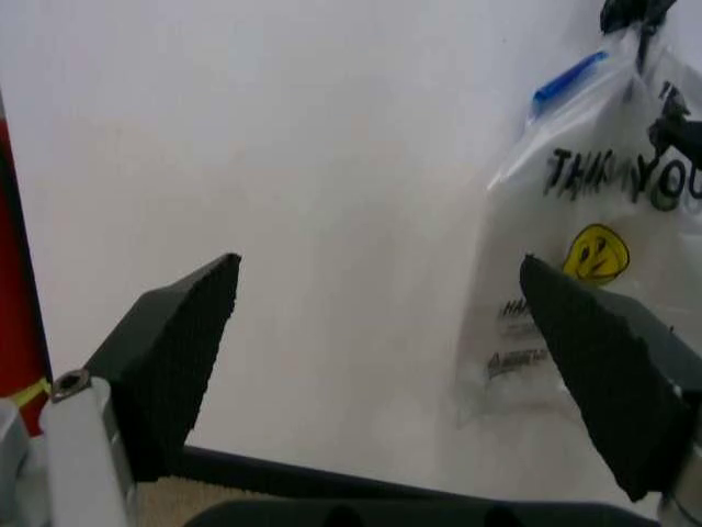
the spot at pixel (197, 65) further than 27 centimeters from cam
yes
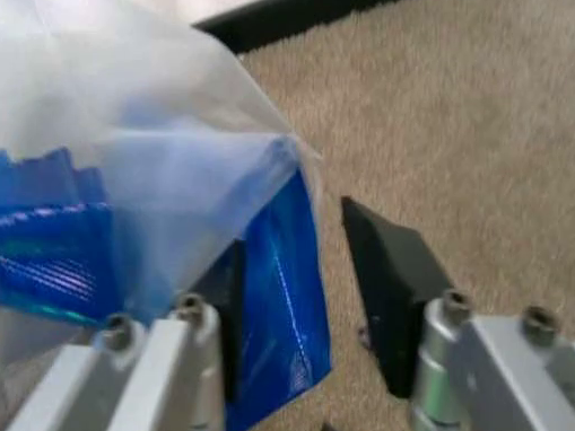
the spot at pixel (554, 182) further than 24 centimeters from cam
yes
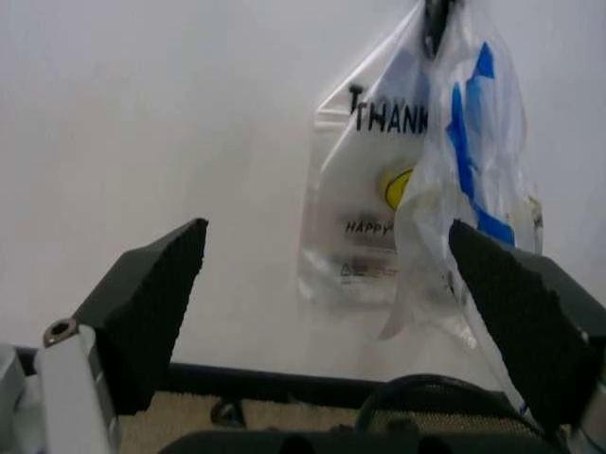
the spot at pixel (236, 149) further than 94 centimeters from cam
no
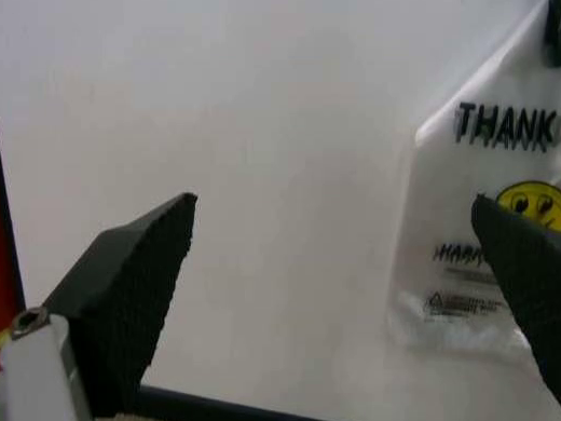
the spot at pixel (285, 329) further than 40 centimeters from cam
yes
